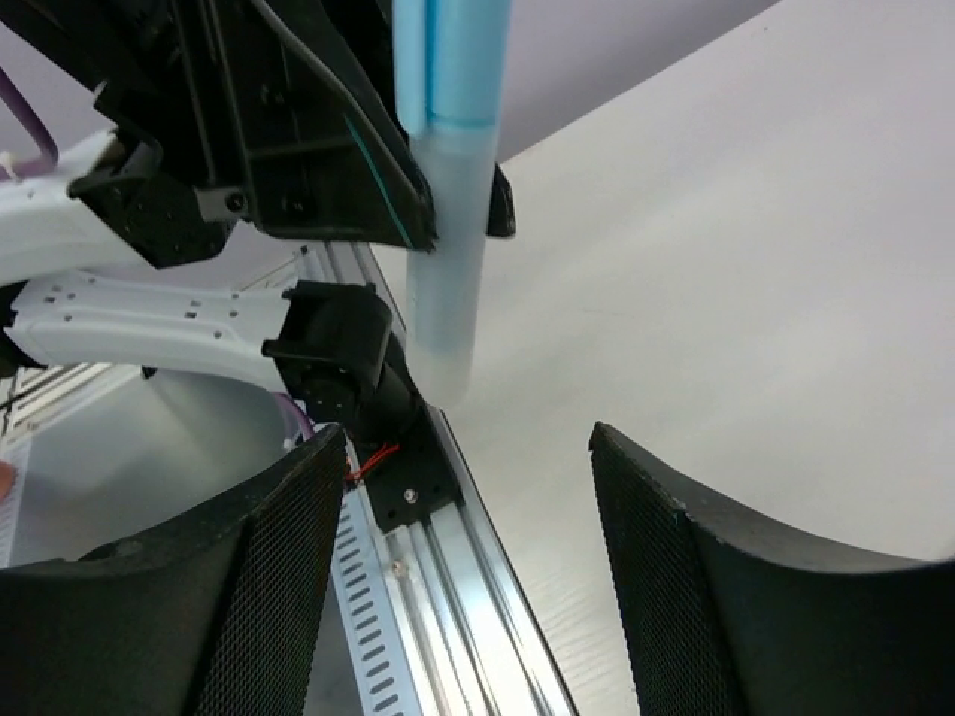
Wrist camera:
(1) How far forward, along the gripper's axis, is the blue-capped pen from the tips of the jaws?
Solution: 2.9 centimeters
(2) How far apart sideways are the gripper tips and the blue-capped pen, and in what direction?
Solution: 0.2 centimeters to the left
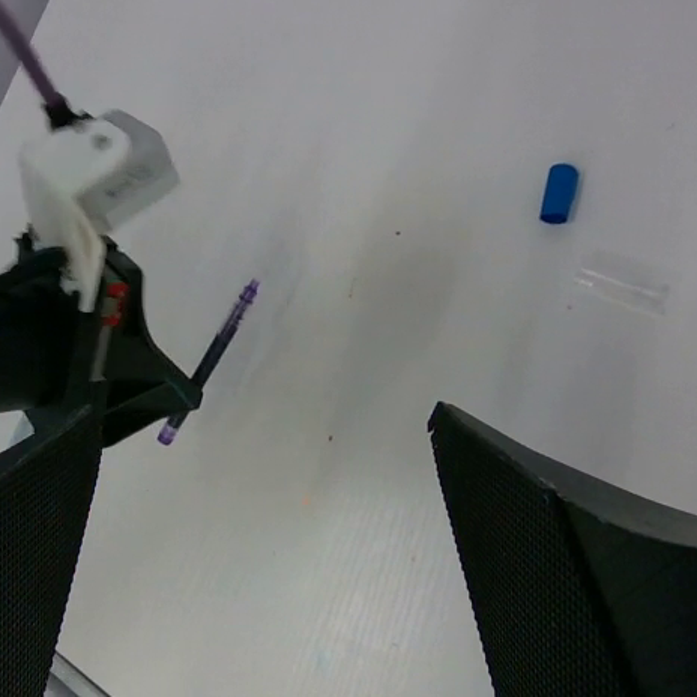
(3) How far forward, along the gripper's axis, is the dark blue cap from the tips of the jaws?
Solution: 19.6 centimeters
(4) How far apart sideways are the gripper tips and the dark blue cap, and in what direction?
Solution: 16.5 centimeters to the right
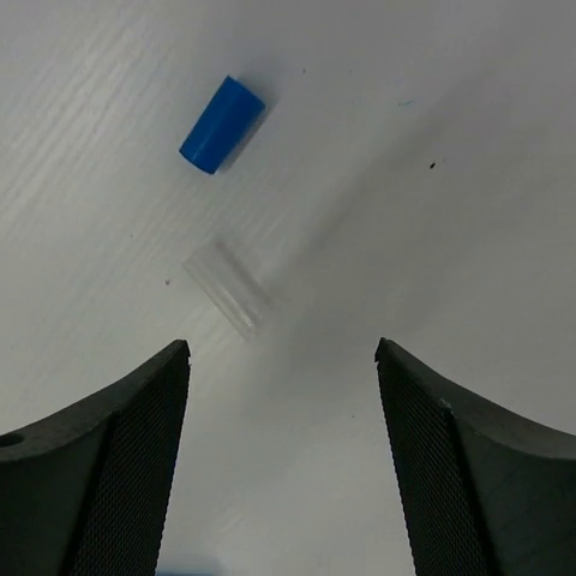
(5) How far forward, along the gripper's axis, is the dark blue cap from the tips of the jaws?
Solution: 6.7 centimeters
(6) How far apart sideways are the gripper tips and the dark blue cap, and in what direction?
Solution: 1.5 centimeters to the left
